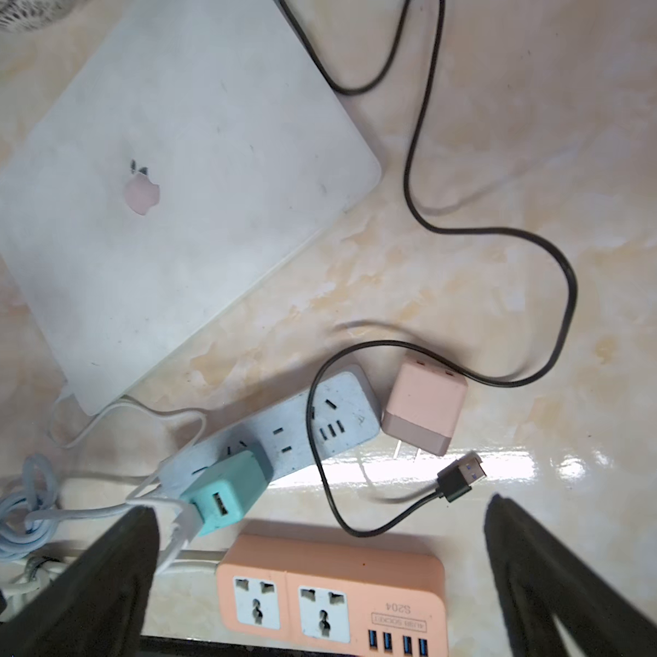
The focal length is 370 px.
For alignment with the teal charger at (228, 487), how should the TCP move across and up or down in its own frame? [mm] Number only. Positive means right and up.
(-56, -89)
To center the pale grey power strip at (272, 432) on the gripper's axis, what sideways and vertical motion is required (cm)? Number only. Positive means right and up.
(-4, -9)
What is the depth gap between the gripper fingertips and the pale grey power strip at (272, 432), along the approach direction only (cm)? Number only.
13
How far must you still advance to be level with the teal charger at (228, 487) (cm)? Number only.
9
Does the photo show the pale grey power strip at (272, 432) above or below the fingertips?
above
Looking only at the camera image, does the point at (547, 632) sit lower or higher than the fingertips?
lower
